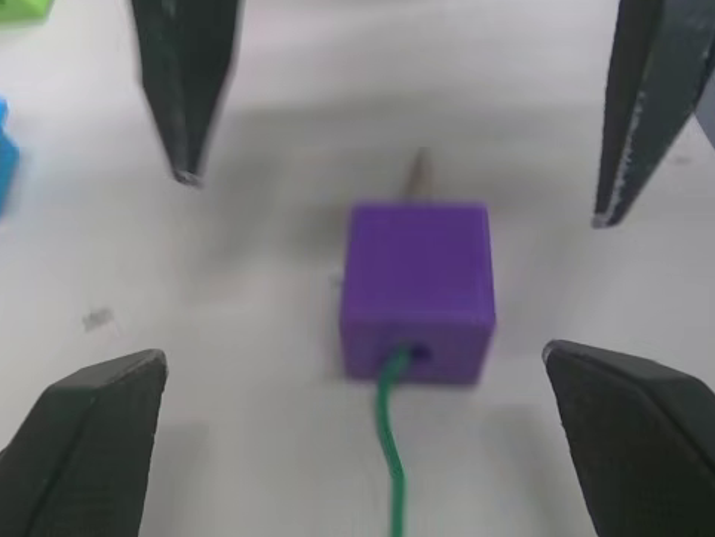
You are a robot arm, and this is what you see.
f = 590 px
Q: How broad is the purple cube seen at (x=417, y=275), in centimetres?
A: 2.7
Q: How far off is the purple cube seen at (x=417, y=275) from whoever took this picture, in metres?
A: 0.110
